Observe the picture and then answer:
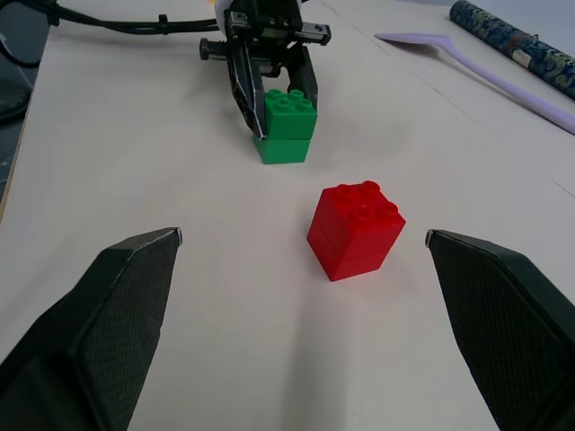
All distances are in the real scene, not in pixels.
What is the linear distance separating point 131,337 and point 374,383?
122mm

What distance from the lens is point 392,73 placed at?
1.440 feet

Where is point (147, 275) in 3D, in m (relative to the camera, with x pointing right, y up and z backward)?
(-0.030, -0.013, -0.079)

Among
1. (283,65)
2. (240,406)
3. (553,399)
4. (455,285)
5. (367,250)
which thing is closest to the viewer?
(553,399)

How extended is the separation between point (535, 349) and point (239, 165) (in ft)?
0.687

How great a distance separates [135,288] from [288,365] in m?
0.102

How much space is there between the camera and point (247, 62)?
24.7 centimetres

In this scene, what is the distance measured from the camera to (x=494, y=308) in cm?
7.2

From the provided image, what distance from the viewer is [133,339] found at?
0.229 feet

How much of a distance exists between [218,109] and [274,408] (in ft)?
0.756

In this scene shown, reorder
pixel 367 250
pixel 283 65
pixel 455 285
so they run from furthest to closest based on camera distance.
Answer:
pixel 283 65 > pixel 367 250 > pixel 455 285

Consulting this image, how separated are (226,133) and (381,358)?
19.0cm

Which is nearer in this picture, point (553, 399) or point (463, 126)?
point (553, 399)

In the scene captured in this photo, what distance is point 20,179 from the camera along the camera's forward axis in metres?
0.205

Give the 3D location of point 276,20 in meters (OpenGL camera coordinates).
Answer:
(-0.006, 0.140, -0.254)

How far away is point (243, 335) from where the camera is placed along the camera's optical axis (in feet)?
0.528

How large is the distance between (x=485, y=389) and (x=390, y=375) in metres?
0.092

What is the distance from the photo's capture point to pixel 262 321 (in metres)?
0.168

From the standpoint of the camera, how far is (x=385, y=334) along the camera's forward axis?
17.6 centimetres

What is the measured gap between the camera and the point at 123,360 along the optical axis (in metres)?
0.066

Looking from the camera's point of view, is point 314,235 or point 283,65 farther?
point 283,65

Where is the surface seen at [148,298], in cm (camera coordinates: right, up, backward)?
(-3.0, -1.8, -7.9)

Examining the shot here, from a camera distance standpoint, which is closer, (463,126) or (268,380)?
(268,380)
